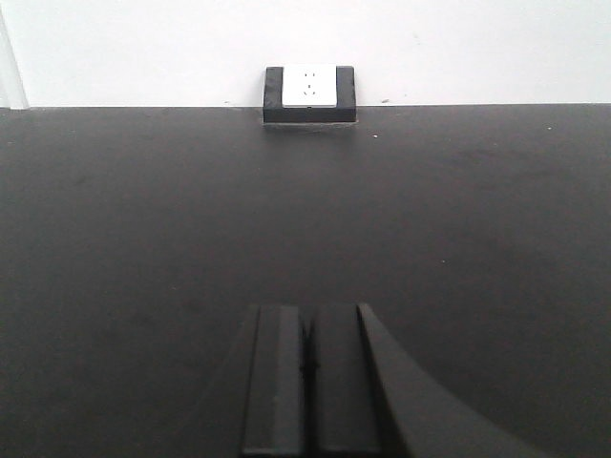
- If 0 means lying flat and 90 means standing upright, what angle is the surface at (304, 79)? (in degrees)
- 31 deg
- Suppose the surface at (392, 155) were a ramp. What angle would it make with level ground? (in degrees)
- 0 deg
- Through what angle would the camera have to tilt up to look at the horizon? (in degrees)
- 31 deg
